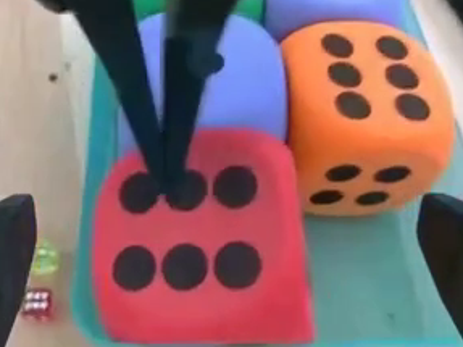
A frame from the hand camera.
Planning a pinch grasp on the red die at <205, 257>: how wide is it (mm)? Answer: 77 mm
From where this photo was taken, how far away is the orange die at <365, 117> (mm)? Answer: 235 mm
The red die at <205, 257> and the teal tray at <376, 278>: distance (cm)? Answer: 14 cm
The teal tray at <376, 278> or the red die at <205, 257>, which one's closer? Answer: The red die
